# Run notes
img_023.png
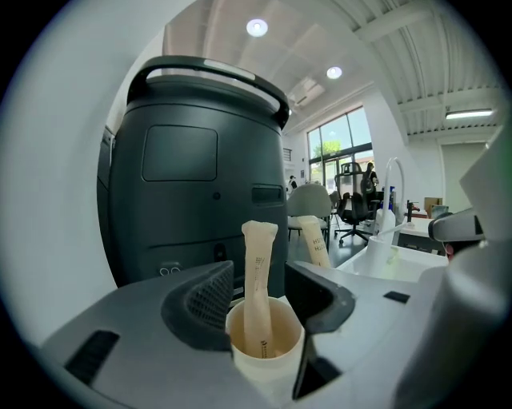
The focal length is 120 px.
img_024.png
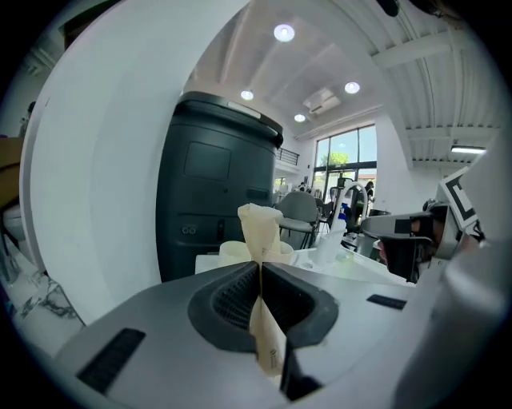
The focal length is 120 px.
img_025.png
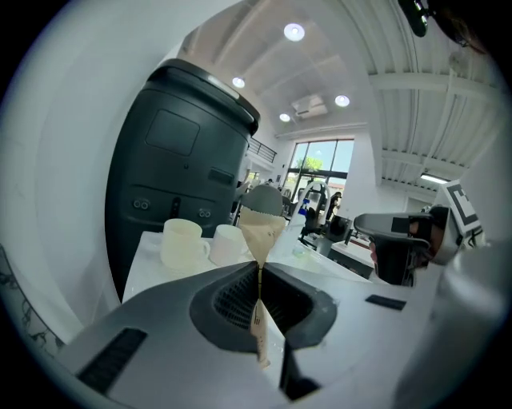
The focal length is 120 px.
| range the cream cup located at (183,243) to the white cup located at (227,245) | 105 mm |
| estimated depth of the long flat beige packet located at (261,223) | 112 mm |
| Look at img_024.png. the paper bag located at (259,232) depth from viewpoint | 110 mm |
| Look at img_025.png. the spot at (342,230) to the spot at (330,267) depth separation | 2932 mm |
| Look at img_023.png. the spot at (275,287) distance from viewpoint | 352 mm |
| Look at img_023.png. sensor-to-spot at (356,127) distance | 3529 mm |
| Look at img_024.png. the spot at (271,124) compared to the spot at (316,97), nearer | the spot at (271,124) |
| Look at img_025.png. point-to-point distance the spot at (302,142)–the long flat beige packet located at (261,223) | 7207 mm |
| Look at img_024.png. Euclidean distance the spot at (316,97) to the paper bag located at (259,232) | 6071 mm |
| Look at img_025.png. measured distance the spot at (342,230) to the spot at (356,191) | 1548 mm |
